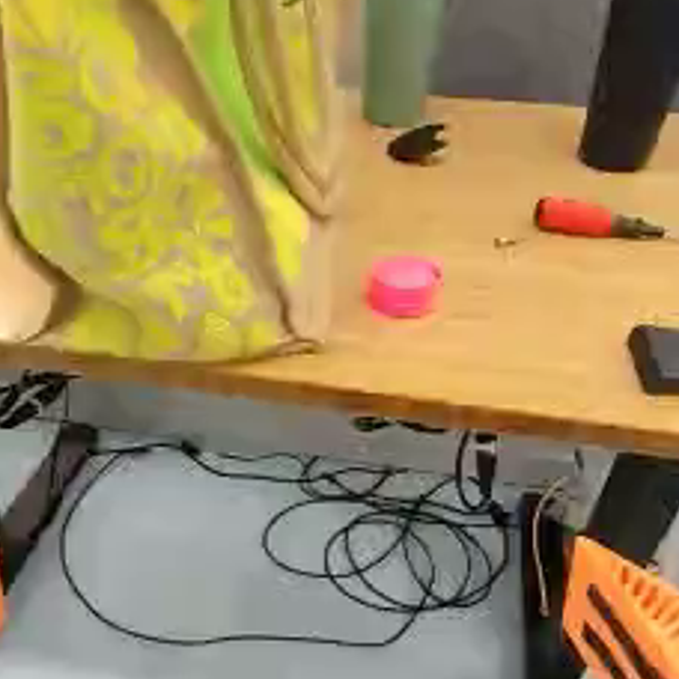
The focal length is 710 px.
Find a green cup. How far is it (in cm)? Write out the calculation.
Location: (406, 37)
Edge pixels: (366, 34), (437, 38)
Apparent size = sqrt((437 - 366)**2 + (38 - 34)**2) = 71 px
Actual size ~ 7.8 cm
Depth = focal length * actual size / apparent size = 710 * 7.8 / 71 = 78.0 cm
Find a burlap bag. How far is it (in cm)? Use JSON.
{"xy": [150, 111], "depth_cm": 37.4}
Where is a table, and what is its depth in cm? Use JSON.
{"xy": [492, 326], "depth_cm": 53.8}
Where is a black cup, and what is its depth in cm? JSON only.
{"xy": [644, 72], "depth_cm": 66.5}
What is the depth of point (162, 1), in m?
0.363
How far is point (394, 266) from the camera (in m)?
0.551
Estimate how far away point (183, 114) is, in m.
0.395
